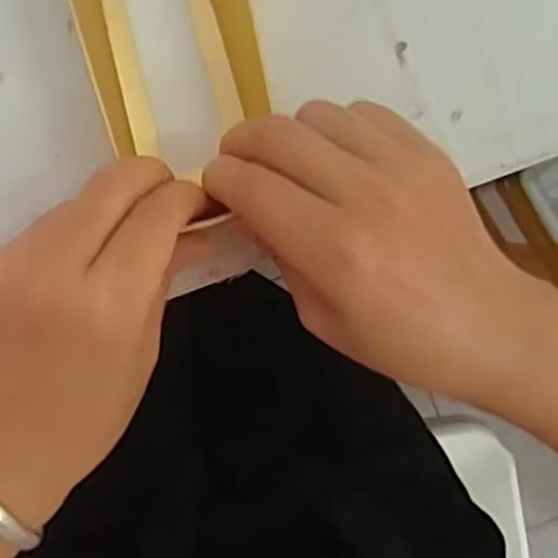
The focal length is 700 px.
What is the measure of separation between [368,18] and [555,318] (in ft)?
0.444

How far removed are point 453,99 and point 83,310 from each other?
0.178 metres

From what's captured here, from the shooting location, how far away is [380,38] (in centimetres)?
28.8

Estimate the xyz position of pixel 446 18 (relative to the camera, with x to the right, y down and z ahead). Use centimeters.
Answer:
(6.4, -10.6, 29.3)

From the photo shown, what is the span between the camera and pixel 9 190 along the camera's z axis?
0.845 feet

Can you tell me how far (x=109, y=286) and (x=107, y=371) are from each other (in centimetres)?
2.7

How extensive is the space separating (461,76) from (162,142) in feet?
0.405

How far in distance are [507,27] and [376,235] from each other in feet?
0.447

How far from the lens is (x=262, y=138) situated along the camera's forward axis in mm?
228

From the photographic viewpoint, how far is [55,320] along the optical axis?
19.3 centimetres

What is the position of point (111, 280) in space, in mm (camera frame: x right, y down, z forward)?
(-50, 0, 200)

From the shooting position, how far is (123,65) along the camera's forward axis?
0.868 ft

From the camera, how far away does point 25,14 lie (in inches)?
10.28

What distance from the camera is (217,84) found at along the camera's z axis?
0.274 metres

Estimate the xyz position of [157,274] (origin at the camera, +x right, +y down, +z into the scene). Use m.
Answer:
(-0.039, -0.001, 0.211)

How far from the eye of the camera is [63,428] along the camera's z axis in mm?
213

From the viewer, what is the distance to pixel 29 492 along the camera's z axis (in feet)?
0.730
